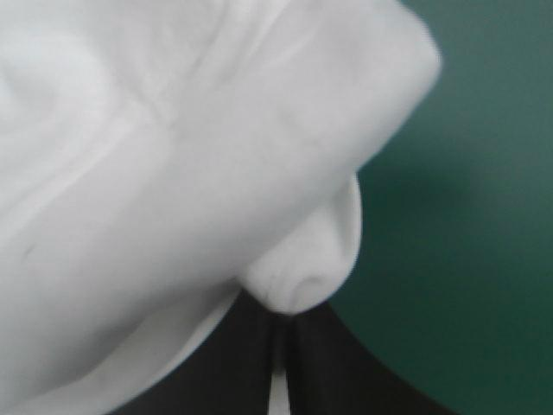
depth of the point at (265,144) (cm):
11.2
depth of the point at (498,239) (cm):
12.6
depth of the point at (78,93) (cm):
12.0
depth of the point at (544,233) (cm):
12.4
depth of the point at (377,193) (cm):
12.3
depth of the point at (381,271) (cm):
13.2
